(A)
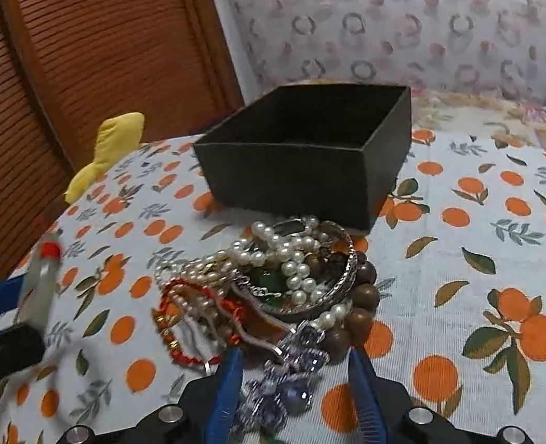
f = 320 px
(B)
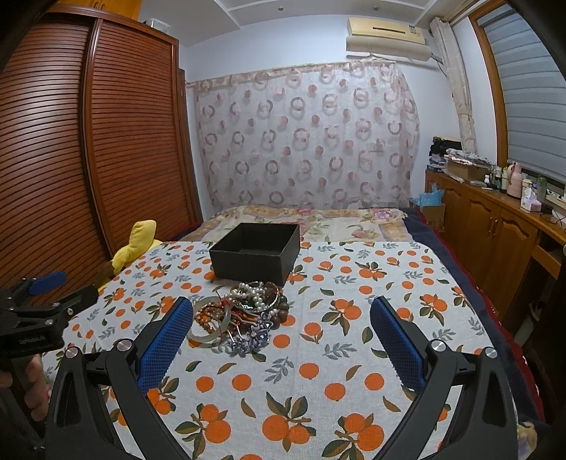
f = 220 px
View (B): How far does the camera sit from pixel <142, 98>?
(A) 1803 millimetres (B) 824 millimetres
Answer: B
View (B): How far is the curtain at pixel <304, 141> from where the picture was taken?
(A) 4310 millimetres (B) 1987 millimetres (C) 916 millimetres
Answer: B
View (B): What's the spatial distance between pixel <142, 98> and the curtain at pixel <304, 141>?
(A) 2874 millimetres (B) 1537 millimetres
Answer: B
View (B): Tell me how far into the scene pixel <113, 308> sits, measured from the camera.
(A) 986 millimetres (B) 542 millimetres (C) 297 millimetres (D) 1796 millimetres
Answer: C
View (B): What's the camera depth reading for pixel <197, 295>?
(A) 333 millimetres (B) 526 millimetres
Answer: A
